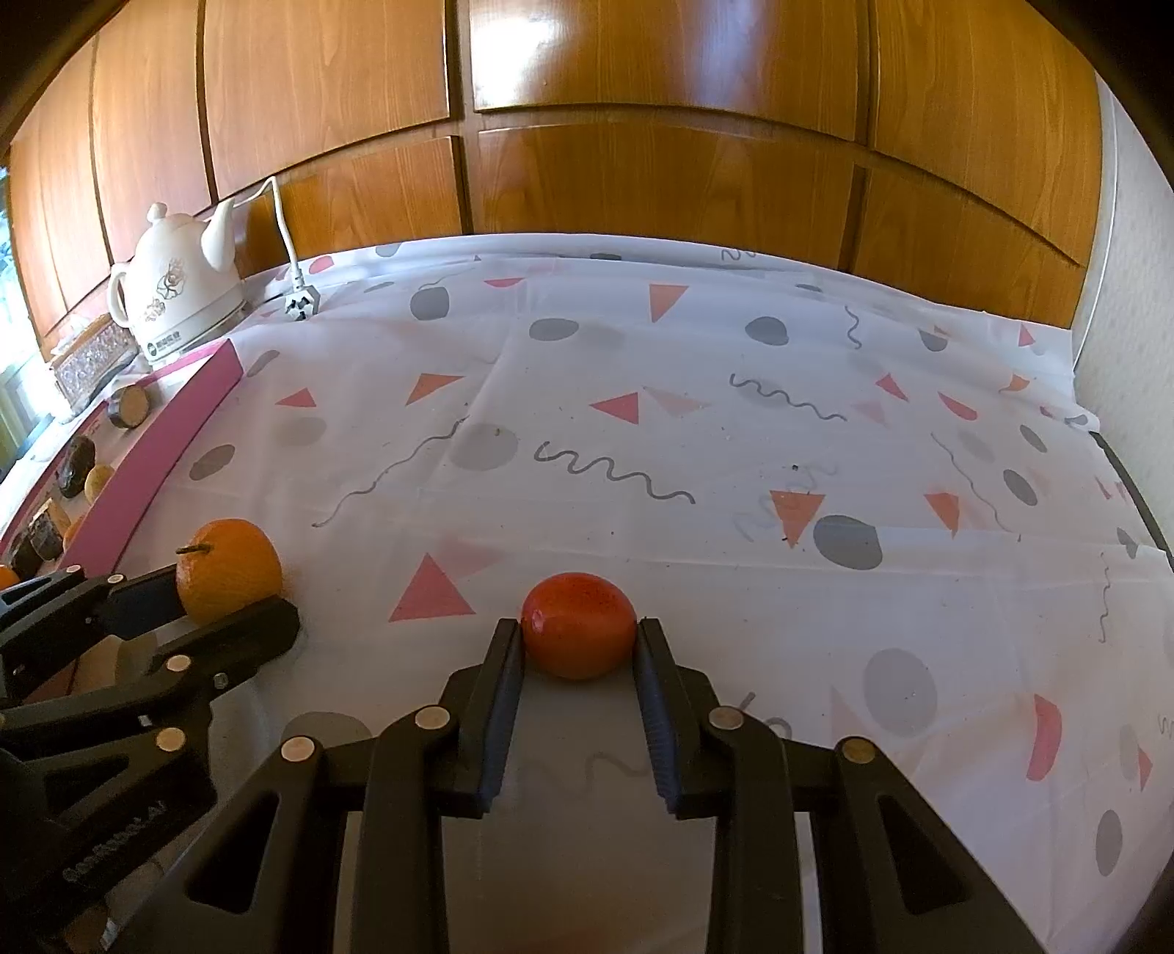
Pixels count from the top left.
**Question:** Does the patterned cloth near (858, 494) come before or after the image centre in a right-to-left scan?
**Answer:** before

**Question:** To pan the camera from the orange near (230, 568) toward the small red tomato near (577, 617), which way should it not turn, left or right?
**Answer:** left

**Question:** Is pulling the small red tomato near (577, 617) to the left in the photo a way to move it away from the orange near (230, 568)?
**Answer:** no

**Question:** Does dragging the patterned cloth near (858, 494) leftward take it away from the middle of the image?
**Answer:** no

